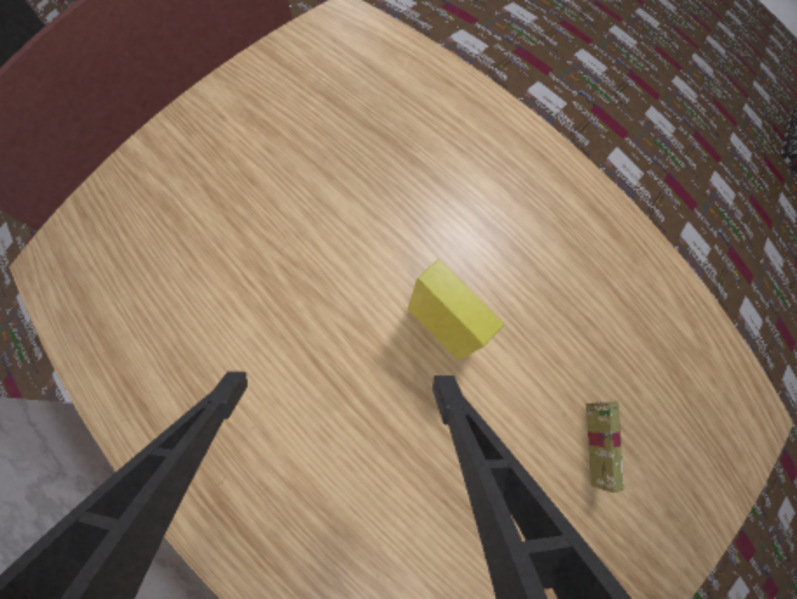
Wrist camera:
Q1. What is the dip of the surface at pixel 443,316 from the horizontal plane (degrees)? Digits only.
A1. 89

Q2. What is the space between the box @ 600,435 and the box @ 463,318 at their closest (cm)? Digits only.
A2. 10

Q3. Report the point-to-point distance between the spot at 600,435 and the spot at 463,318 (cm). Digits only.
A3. 15

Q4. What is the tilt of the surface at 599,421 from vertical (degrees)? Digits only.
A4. 0

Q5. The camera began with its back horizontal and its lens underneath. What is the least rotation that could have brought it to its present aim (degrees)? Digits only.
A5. 15

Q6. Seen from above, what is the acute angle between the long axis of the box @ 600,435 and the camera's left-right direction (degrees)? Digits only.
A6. 85

